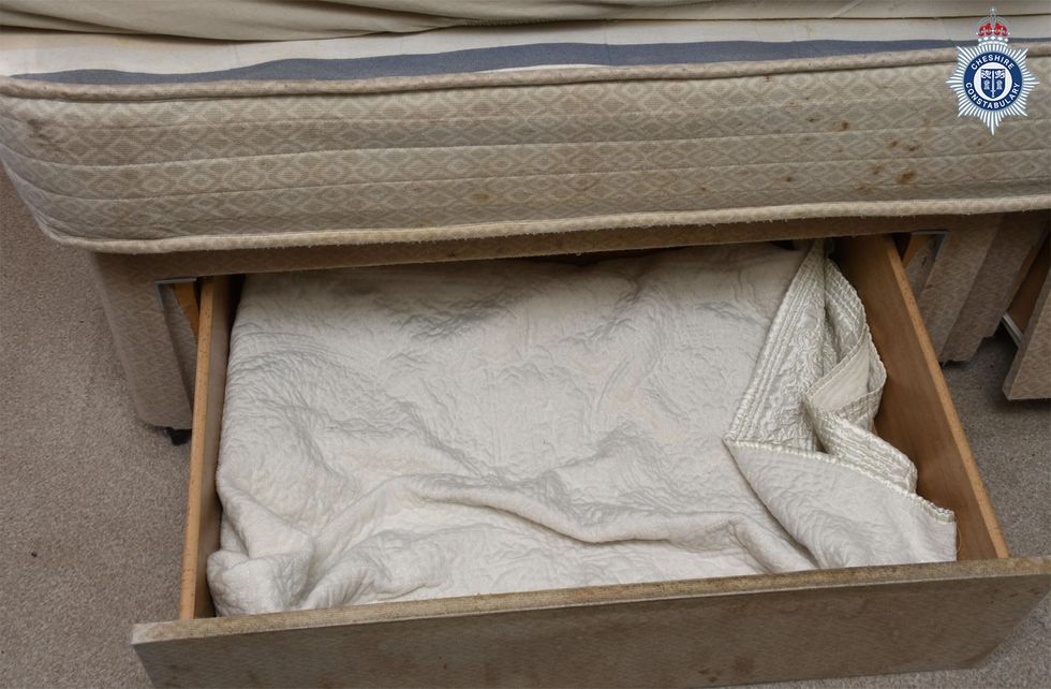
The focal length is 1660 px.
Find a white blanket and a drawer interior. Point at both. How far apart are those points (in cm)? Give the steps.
White blanket: at (557, 433), depth ≈ 151.2 cm
Drawer interior: at (900, 416), depth ≈ 147.9 cm
Difference in the image plane ≈ 30.5 cm
Depth difference = 151.2 - 147.9 = 3.3 cm
Total distance = √(difference in the image plane² + depth difference²) = √(30.5² + 3.3²) = 30.7 cm
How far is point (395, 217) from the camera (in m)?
1.356
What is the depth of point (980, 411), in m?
1.641
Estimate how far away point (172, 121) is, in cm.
127.8
